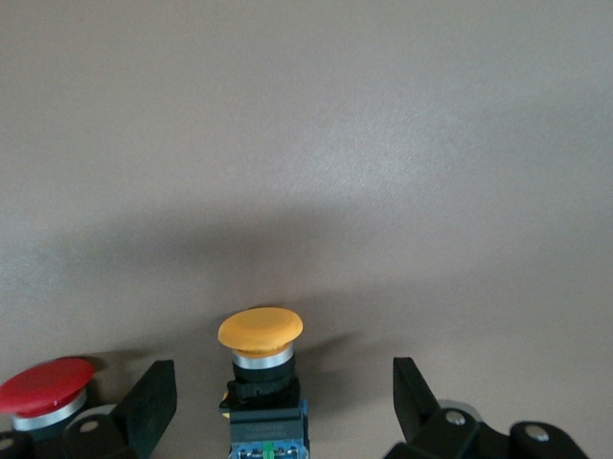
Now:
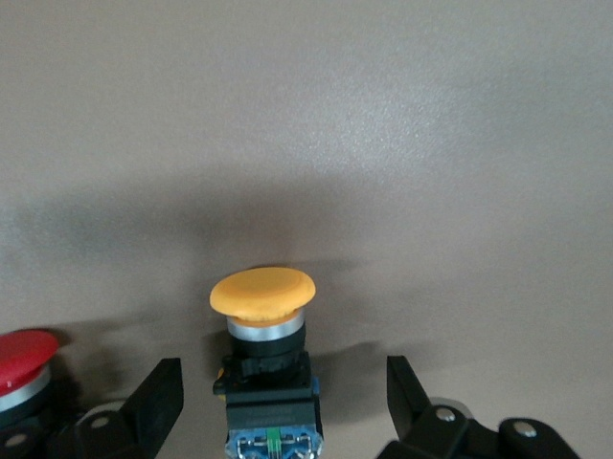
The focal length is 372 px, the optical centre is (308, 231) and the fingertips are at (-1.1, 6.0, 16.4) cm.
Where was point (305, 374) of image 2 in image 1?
[294, 396]
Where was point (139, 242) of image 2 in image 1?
[161, 275]
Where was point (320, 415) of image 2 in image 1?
[308, 432]
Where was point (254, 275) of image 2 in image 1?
[253, 315]
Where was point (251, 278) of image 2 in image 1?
[251, 317]
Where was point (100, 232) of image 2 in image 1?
[127, 267]
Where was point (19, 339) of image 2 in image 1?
[61, 366]
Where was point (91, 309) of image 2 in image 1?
[120, 340]
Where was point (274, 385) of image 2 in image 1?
[268, 406]
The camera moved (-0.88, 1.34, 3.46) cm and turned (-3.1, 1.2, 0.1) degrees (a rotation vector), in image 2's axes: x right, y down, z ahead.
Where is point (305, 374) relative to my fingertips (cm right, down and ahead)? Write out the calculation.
Match in image 1: (294, 396)
Lens distortion: small
With the camera's turn undone = (294, 396) rotated by (3.1, -1.2, -0.1) degrees = (287, 373)
Parallax in x = 287 − 305 = -18 px
Pixels from centre = 287 − 308 = -21 px
Depth = (focal length × move right − pixels from centre × move ahead) / parallax = (372 × (-0.88) − (-21) × 3.46) / (-18) = (-327.36 − (-72.66)) / (-18) = -254.7 / (-18) = 14.1 cm
Right of the camera = (x − centre x) × depth / focal length = (305 − 308) × 14.1 / 372 = -0.1 cm
Down from the camera = (y − centre y) × depth / focal length = (374 − 231) × 14.1 / 372 = 5.4 cm
From the fingertips = (right, down, depth) − fingertips = (-0.1, 5.4, 14.1) − (-1.1, 6.0, 16.4) = (1.0, -0.6, -2.3) cm
Between the fingers? yes
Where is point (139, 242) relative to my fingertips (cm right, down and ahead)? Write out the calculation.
Match in image 1: (161, 275)
Lens distortion: small
With the camera's turn undone = (161, 275) rotated by (3.1, -1.2, -0.1) degrees = (153, 255)
Parallax in x = 153 − 139 = 14 px
Pixels from centre = 153 − 308 = -155 px
Depth = (focal length × move right − pixels from centre × move ahead) / parallax = (372 × (-0.88) − (-155) × 3.46) / 14 = (-327.36 − (-536.3)) / 14 = 208.94 / 14 = 14.9 cm
Right of the camera = (x − centre x) × depth / focal length = (139 − 308) × 14.9 / 372 = -6.8 cm
Down from the camera = (y − centre y) × depth / focal length = (242 − 231) × 14.9 / 372 = 0.4 cm
From the fingertips = (right, down, depth) − fingertips = (-6.8, 0.4, 14.9) − (-1.1, 6.0, 16.4) = (-5.7, -5.6, -1.5) cm
Between the fingers? no
